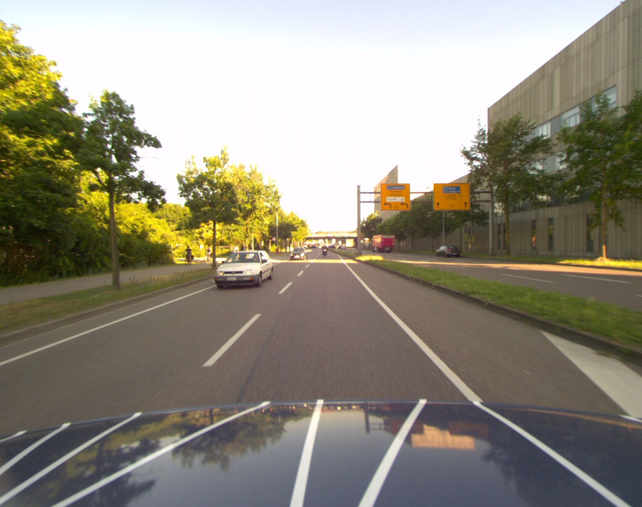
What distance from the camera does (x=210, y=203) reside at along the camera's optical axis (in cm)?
1986

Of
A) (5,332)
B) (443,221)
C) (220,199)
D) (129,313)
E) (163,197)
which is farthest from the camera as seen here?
(443,221)

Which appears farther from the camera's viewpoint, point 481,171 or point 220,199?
point 481,171

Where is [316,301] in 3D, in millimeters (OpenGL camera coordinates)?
(-143, -1411, -8876)

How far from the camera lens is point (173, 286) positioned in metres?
11.9

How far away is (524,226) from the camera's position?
1499 inches

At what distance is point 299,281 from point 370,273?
471cm

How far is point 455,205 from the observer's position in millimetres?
33002

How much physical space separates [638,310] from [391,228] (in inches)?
2538

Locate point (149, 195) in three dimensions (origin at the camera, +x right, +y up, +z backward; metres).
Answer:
(-6.78, 2.30, -11.96)

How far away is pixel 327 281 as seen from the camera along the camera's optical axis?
13.6 meters

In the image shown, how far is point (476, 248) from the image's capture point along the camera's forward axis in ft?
163

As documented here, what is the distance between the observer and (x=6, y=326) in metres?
6.47

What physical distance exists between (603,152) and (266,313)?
78.4 ft

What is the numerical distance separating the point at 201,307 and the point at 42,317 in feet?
11.5

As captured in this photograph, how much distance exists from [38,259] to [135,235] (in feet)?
30.0

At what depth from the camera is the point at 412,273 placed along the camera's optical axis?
1402 centimetres

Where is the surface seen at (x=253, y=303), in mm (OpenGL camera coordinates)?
(-2034, -1495, -9155)

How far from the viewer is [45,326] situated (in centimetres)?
628

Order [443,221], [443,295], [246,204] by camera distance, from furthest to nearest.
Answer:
1. [443,221]
2. [246,204]
3. [443,295]

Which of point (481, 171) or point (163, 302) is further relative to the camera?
point (481, 171)

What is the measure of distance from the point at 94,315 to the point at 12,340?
191 cm

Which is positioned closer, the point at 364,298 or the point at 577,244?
the point at 364,298
